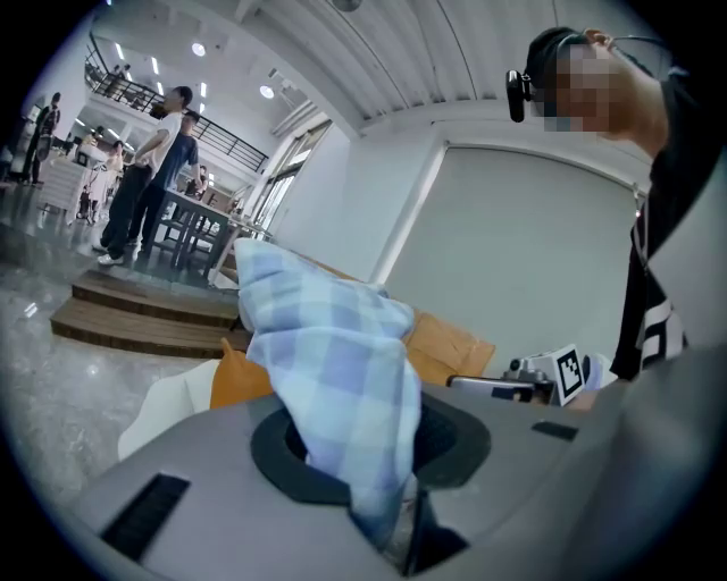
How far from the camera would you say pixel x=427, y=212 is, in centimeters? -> 126.5 centimeters from the camera.
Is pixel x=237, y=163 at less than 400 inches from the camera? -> yes
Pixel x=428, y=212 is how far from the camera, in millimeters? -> Around 1259 millimeters.
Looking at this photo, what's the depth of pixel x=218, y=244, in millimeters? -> That's 1559 millimeters.
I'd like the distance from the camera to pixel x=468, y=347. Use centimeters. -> About 76.8 centimeters from the camera.
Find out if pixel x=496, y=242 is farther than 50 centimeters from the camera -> yes
